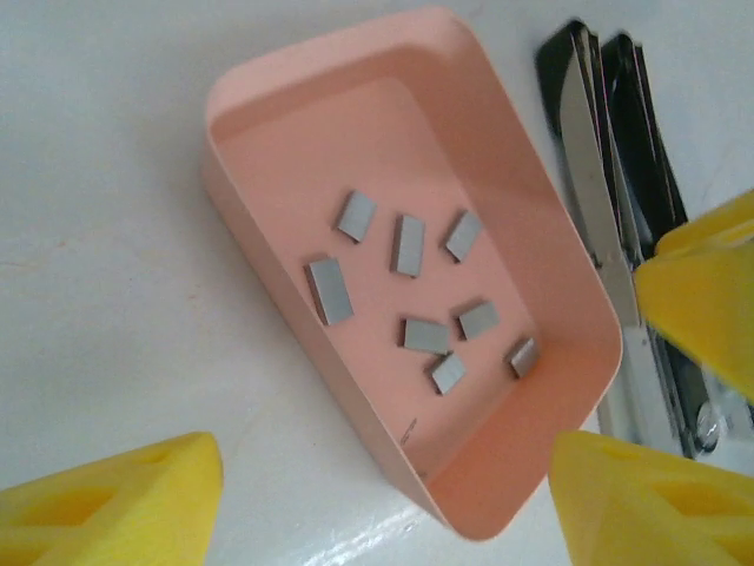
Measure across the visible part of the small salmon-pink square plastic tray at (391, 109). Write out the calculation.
Real span: about 18.1 cm
Edge pixels: (304, 43), (538, 483)
Span in the image = sqrt((538 - 304)^2 + (483 - 43)^2) = 498 px
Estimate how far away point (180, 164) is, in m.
0.167
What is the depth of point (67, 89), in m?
0.151
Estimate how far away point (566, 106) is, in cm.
27.9
